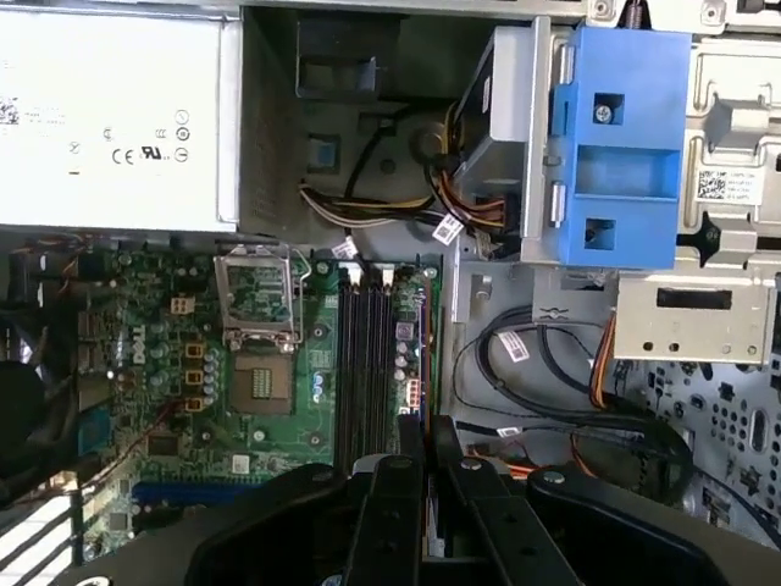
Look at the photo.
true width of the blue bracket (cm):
4
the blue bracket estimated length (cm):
8
